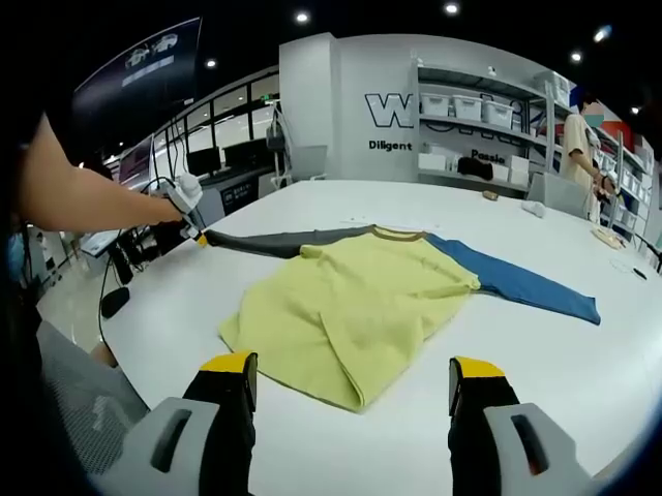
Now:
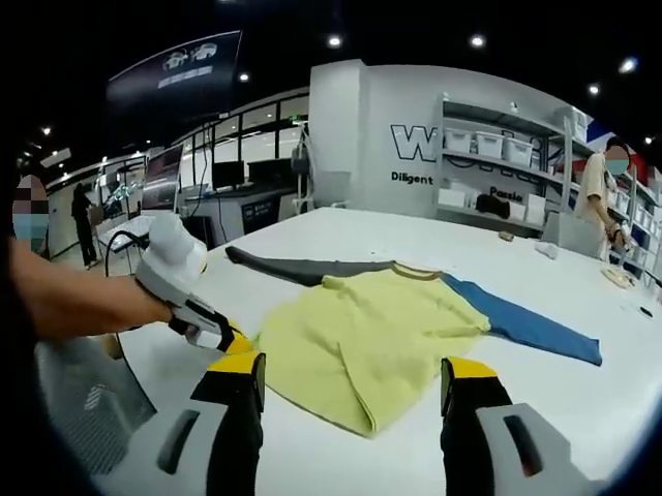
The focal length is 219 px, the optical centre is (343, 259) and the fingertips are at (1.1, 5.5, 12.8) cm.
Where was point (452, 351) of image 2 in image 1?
[440, 314]
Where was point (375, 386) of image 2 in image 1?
[361, 356]
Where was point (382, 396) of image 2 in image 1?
[368, 365]
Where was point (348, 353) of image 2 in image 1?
[330, 322]
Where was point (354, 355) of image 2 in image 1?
[336, 324]
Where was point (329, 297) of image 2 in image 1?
[308, 266]
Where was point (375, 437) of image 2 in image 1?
[365, 411]
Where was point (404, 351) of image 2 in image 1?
[390, 316]
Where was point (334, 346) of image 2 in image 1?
[315, 317]
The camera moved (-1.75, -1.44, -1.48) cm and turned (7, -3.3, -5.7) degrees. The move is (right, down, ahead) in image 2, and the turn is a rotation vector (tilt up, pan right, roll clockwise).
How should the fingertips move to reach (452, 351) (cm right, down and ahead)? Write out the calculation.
Same point in image 1: (440, 314)
Lens distortion: too large to triangulate
Depth ≈ 26.0 cm
Right of the camera ≈ 15.2 cm
Down from the camera ≈ 12.9 cm
From the fingertips = (right, down, depth) − fingertips = (15.2, 12.9, 26.0) − (1.1, 5.5, 12.8) = (14.1, 7.4, 13.2) cm
Between the fingers? no
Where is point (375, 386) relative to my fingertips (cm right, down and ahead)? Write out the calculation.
Same point in image 1: (361, 356)
Lens distortion: too large to triangulate
Depth ≈ 21.7 cm
Right of the camera ≈ 3.6 cm
Down from the camera ≈ 14.5 cm
From the fingertips = (right, down, depth) − fingertips = (3.6, 14.5, 21.7) − (1.1, 5.5, 12.8) = (2.5, 9.0, 8.9) cm
Between the fingers? no
